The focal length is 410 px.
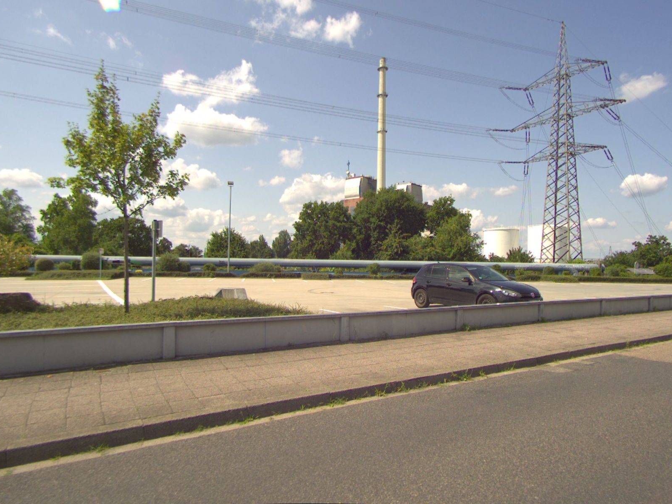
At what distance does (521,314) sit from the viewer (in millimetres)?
10161

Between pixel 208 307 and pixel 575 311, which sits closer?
pixel 208 307

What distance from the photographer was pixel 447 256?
51.9m

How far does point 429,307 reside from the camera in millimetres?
8696

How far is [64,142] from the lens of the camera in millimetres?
6472

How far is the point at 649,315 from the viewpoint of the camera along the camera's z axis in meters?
11.0

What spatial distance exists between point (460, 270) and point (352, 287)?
7.20 m

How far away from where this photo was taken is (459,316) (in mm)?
9001

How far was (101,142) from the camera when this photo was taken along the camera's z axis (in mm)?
6446

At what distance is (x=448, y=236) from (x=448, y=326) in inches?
1975

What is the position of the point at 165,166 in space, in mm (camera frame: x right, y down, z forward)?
(-3136, -1502, 7443)

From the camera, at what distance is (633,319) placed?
1024cm

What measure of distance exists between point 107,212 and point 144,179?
265 ft

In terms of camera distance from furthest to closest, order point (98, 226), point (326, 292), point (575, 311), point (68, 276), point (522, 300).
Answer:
point (98, 226) > point (68, 276) > point (326, 292) > point (575, 311) > point (522, 300)

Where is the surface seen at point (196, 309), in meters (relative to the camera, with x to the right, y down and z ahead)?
(-2.06, 0.82, 6.02)

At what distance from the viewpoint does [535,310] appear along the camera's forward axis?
1062cm

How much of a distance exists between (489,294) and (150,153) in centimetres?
773

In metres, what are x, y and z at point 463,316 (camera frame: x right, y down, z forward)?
(2.71, 1.32, 9.01)

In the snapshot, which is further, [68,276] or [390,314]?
[68,276]

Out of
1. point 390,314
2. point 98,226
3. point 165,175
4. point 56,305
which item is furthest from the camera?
point 98,226

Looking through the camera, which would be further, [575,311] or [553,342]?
[575,311]

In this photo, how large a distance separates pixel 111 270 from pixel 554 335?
2809cm

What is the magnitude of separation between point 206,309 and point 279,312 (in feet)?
4.01
